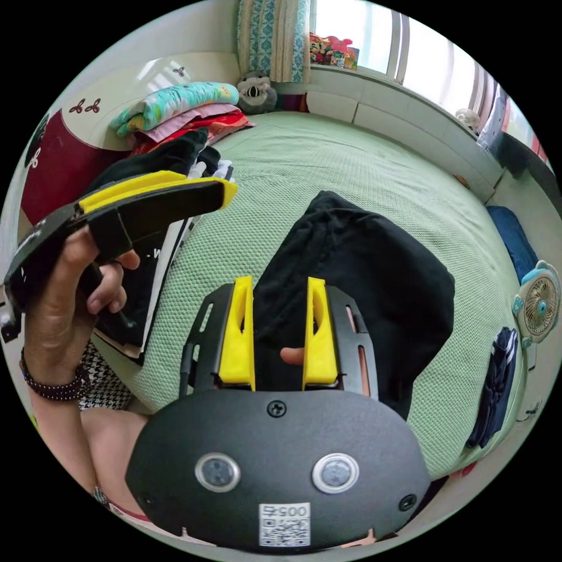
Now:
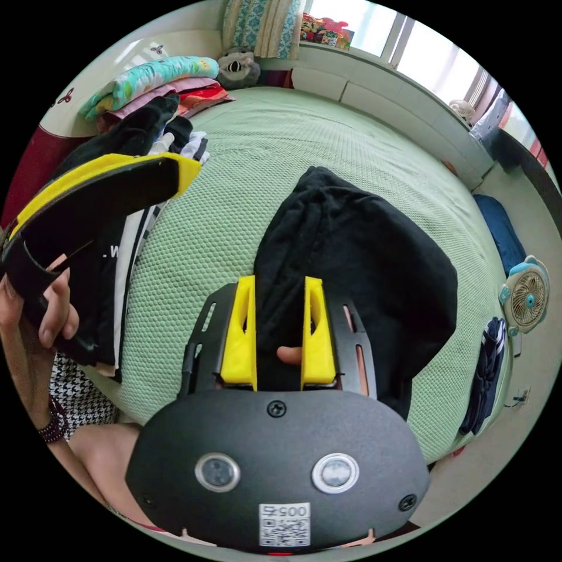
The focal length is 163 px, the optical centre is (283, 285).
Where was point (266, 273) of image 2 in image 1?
[277, 278]
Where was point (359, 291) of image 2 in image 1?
[358, 297]
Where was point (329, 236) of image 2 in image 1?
[333, 250]
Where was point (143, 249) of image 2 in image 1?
[178, 255]
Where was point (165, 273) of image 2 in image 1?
[196, 276]
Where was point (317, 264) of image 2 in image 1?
[322, 272]
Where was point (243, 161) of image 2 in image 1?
[263, 187]
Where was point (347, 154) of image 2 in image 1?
[355, 177]
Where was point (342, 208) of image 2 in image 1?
[345, 226]
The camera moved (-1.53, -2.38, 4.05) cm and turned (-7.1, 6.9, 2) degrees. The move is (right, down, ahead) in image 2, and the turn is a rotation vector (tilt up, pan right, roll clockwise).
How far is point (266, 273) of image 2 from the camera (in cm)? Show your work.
Same point in image 1: (277, 278)
Lens distortion: small
With the camera's turn undone = (277, 278) rotated by (7.1, -6.9, -2) degrees = (256, 258)
Shift in y = 258 - 273 = -15 px
Pixels from centre = 258 - 285 = -27 px
Depth = (focal length * move down - pixels from centre * move ahead) / shift = (163 * (-2.38) - (-27) * 4.05) / (-15) = (-387.94 - (-109.35)) / (-15) = -278.59 / (-15) = 18.6 cm
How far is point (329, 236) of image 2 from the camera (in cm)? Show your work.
Same point in image 1: (333, 250)
Lens distortion: small
With the camera's turn undone = (333, 250) rotated by (7.1, -6.9, -2) degrees = (312, 228)
Shift in x = 312 - 329 = -17 px
Pixels from centre = 312 - 283 = 29 px
Depth = (focal length * move right - pixels from centre * move ahead) / shift = (163 * (-1.53) - 29 * 4.05) / (-17) = (-249.39 - 117.45) / (-17) = -366.84 / (-17) = 21.6 cm
